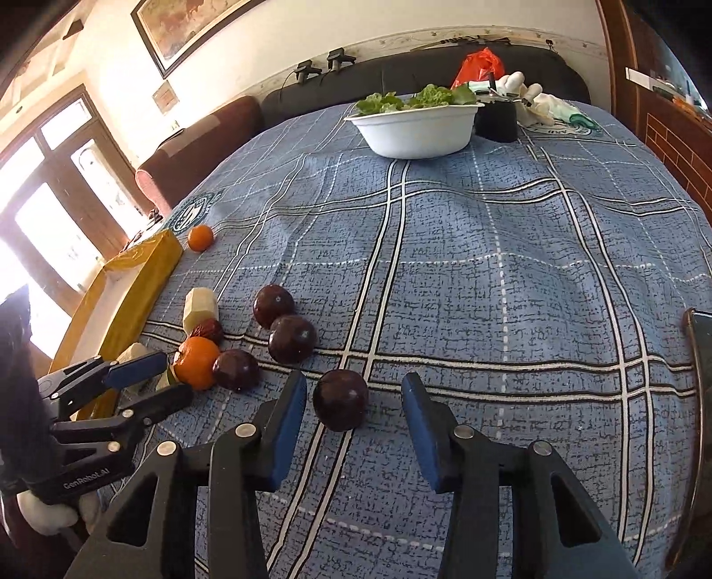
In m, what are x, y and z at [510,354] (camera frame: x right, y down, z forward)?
(0.078, 0.023, 0.117)

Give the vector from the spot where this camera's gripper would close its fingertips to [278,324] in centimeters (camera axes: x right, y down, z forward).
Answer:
(-4.3, -2.7, 2.2)

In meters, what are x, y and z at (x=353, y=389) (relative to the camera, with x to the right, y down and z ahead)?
(0.001, 0.033, 0.108)

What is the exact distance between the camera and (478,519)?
0.126ft

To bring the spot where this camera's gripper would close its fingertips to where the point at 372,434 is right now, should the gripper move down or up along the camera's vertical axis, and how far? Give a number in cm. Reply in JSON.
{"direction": "down", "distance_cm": 2.3}

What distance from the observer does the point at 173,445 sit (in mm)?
60

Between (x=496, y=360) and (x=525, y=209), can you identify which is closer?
(x=496, y=360)

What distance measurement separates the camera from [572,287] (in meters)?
0.119

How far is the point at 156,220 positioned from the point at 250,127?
4.447ft

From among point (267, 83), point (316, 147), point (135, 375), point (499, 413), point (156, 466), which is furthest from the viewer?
point (267, 83)

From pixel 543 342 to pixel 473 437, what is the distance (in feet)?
0.258

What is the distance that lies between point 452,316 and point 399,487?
9.1 centimetres

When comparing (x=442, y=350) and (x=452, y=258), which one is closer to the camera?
(x=442, y=350)

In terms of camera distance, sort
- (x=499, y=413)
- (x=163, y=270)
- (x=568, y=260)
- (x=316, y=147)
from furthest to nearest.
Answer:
(x=316, y=147)
(x=163, y=270)
(x=568, y=260)
(x=499, y=413)

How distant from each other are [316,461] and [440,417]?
73mm

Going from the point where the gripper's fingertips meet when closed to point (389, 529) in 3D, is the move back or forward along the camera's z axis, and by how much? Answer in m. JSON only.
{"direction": "back", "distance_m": 0.042}

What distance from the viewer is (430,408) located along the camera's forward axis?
8.3cm

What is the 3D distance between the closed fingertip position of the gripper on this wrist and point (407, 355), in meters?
0.031

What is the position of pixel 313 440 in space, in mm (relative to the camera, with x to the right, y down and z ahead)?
(-19, 66, 124)

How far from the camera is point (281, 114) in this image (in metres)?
1.290

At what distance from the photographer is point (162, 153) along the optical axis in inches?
39.10

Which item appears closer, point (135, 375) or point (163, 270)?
point (135, 375)

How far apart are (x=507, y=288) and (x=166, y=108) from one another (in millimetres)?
2907

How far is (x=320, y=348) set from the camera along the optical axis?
6.25 inches

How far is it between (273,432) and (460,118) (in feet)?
0.882

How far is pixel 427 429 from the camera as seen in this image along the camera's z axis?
0.073m

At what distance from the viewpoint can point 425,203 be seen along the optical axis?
0.654 feet
